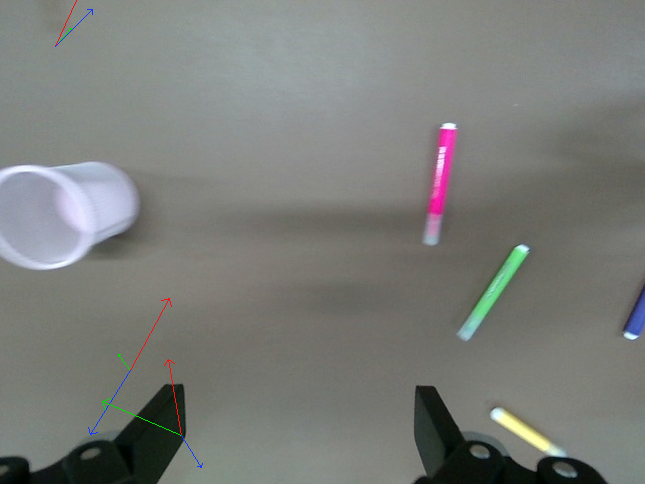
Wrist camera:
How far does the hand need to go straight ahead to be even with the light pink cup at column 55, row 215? approx. 9.8 inches
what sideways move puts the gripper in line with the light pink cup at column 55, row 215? left 10.8 inches
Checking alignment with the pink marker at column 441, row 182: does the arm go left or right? right
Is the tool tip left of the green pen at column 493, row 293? yes
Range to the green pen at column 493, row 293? approx. 17.9 inches
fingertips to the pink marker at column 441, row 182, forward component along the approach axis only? approx. 10.5 inches
